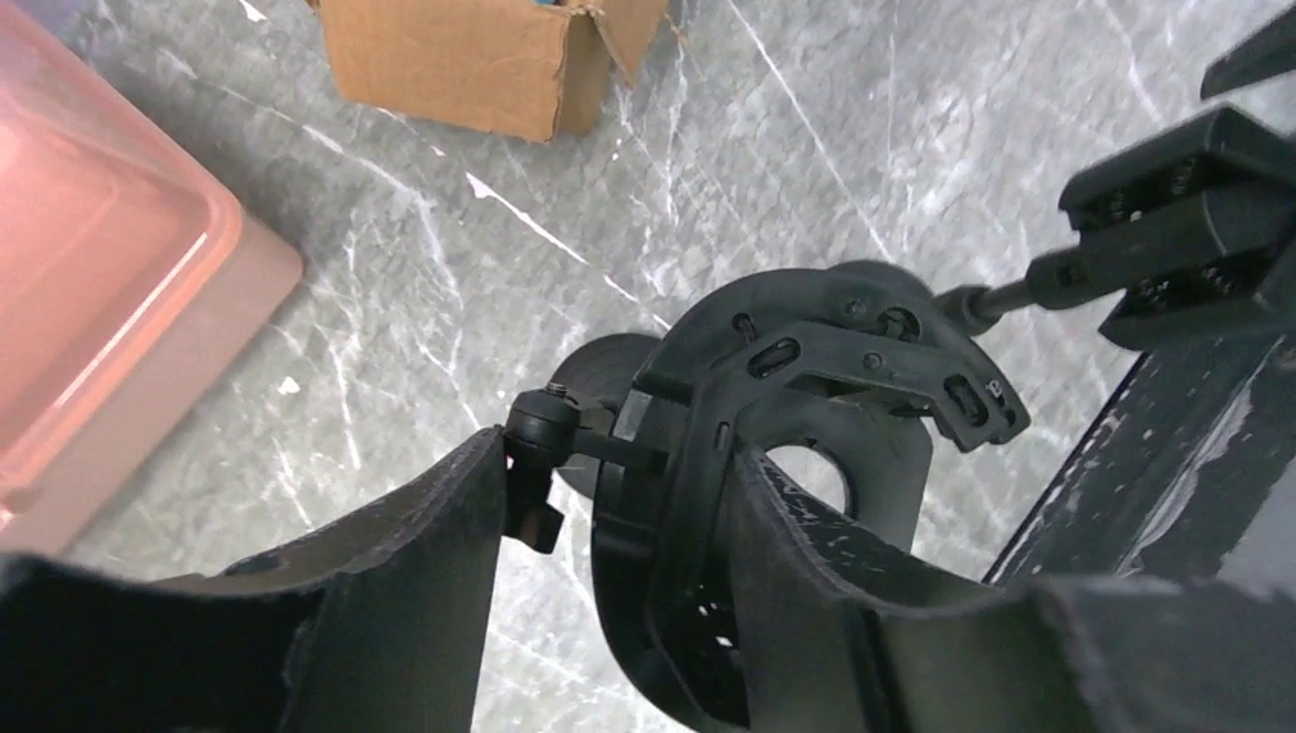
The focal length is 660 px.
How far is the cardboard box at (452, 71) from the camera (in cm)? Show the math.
Actual size ≈ 15.5 cm
Edge pixels: (333, 71), (636, 71)
Size in the image = 636 - 333 = 303 px
Depth = focal length · actual size / size in the image = 660 · 15.5 / 303 = 33.8 cm
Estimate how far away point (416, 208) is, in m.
0.433
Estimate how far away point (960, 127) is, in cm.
44.8
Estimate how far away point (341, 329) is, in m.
0.426
